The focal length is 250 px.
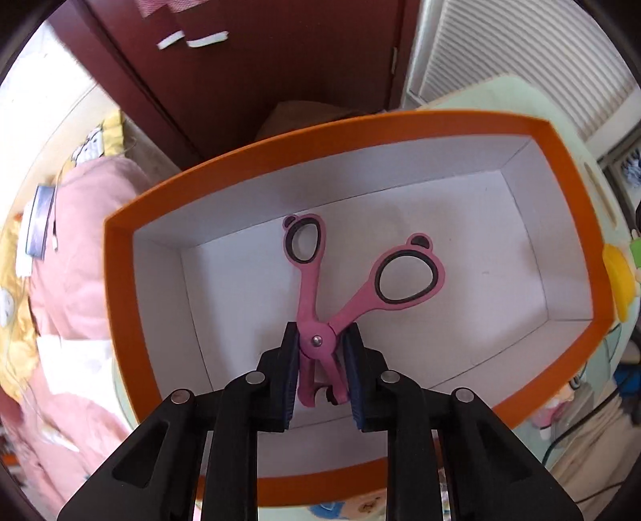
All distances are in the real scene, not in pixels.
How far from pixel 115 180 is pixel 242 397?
455mm

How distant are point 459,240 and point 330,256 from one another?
9.1 centimetres

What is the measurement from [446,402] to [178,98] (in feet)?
2.07

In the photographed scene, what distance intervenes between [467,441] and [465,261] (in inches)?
5.04

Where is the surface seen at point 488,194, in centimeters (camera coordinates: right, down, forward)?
(13.3, -5.8, 15.3)

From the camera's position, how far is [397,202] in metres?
0.16

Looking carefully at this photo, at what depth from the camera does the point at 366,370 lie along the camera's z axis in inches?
3.25

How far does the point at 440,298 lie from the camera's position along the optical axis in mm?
144

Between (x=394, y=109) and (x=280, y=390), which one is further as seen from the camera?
(x=394, y=109)

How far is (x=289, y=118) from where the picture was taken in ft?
1.89

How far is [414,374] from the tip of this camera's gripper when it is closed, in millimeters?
70

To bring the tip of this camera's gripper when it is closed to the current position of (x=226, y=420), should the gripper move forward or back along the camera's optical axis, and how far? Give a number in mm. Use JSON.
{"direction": "back", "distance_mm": 74}

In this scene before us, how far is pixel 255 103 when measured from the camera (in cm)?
51.8

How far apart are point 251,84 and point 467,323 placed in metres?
0.63

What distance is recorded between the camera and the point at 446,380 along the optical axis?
0.14 meters

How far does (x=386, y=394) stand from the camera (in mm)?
70

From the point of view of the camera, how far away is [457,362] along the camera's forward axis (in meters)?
0.14

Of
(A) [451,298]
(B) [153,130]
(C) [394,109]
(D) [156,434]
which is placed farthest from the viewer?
(C) [394,109]

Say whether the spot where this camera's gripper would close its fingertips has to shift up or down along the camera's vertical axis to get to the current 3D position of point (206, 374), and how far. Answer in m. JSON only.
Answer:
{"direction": "down", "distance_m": 0.033}

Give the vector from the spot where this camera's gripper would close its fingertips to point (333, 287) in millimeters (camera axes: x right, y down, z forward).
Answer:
(10, -23, 22)

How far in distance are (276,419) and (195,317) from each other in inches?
4.42

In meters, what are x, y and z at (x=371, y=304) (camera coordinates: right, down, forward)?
(0.024, 0.016, 0.107)

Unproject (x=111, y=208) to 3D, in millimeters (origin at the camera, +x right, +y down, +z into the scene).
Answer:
(-339, -98, 288)

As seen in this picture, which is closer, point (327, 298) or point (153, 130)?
point (327, 298)

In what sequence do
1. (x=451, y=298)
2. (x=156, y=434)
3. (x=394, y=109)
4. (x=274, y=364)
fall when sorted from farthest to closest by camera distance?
(x=394, y=109)
(x=451, y=298)
(x=274, y=364)
(x=156, y=434)

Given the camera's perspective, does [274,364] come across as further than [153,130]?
No

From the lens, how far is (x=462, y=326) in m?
0.14
